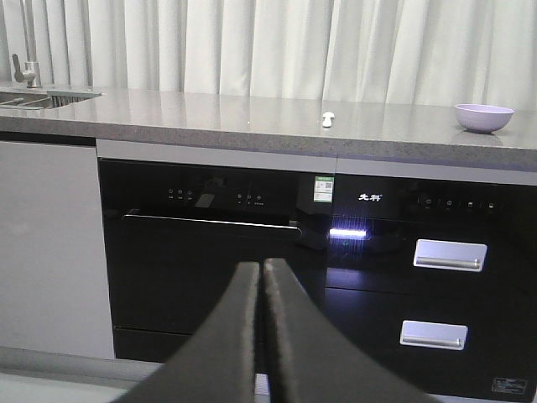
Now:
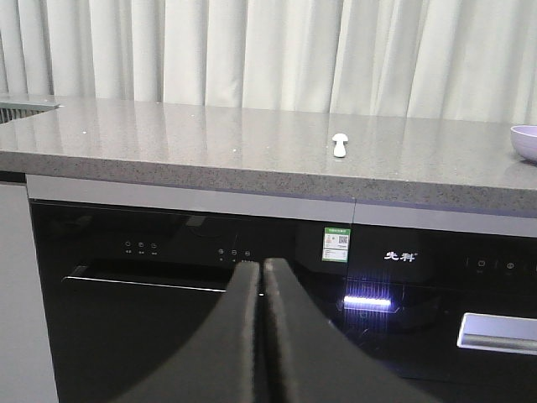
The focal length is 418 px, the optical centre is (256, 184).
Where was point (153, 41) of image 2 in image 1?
[176, 42]
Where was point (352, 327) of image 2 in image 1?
[336, 252]
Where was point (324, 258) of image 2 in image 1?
[315, 199]
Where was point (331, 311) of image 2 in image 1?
[321, 240]
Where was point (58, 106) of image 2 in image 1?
[101, 93]
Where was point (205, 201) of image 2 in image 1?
[228, 158]
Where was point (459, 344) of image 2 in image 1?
[415, 264]
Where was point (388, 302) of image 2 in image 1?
[364, 233]
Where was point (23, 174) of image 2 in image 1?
[94, 138]
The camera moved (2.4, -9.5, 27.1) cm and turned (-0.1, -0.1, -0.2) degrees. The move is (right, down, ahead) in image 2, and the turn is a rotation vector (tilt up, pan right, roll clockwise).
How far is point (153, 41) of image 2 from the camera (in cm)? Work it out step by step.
Match in image 1: (176, 42)
Lens distortion: small
Without the rotation = (176, 42) rotated by (0.1, 0.1, 0.2) degrees = (177, 41)
Disparity in x = 177 - 153 = 24 px
Pixels from centre = 177 - 256 = -79 px
Depth = (focal length * move right - pixels from centre * move ahead) / disparity = (418 * 2.4 - (-79) * 27.1) / 24 = (1003.2 - (-2140.9)) / 24 = 3144.1 / 24 = 131.0 cm
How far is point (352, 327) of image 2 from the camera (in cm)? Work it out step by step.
Match in image 1: (336, 252)
Lens distortion: small
Without the rotation = (336, 252) rotated by (0.1, 0.1, 0.2) degrees = (336, 252)
Disparity in y = 252 - 327 = -75 px
Pixels from centre = 252 - 184 = 68 px
Depth = (focal length * move down - pixels from centre * move ahead) / disparity = (418 * (-9.5) - 68 * 27.1) / (-75) = (-3971 - 1842.8) / (-75) = -5813.8 / (-75) = 77.5 cm
